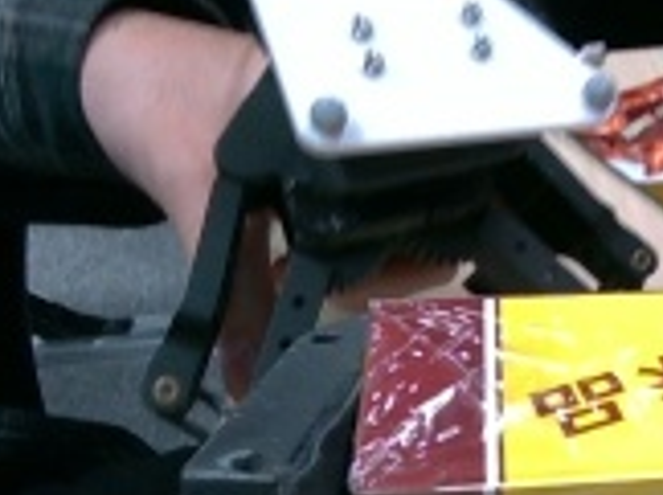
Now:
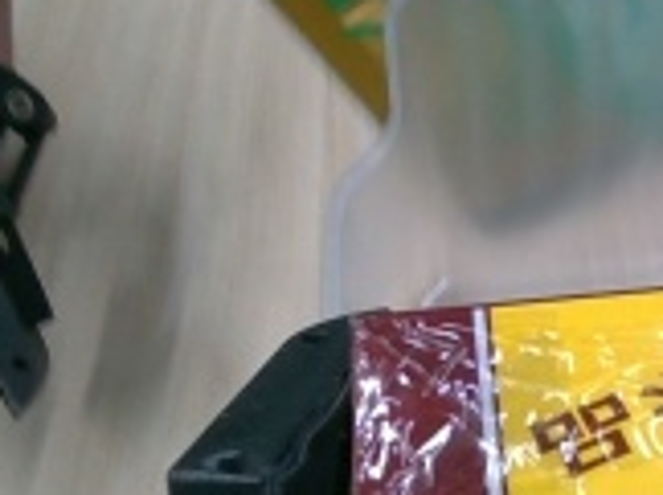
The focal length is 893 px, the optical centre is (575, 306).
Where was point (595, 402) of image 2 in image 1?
moved
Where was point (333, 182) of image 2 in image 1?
out of view
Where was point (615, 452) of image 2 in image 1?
moved
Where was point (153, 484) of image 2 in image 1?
out of view
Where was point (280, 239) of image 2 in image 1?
out of view
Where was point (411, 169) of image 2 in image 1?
out of view
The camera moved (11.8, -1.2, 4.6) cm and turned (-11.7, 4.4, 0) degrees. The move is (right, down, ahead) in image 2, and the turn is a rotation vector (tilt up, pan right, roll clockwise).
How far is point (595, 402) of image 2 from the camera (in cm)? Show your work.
In image 1: it moved, so can't triangulate
Depth by eye ≈ 7.4 cm
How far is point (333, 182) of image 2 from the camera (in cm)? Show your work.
In image 1: out of view, so can't triangulate
Depth by eye ≈ 27.6 cm
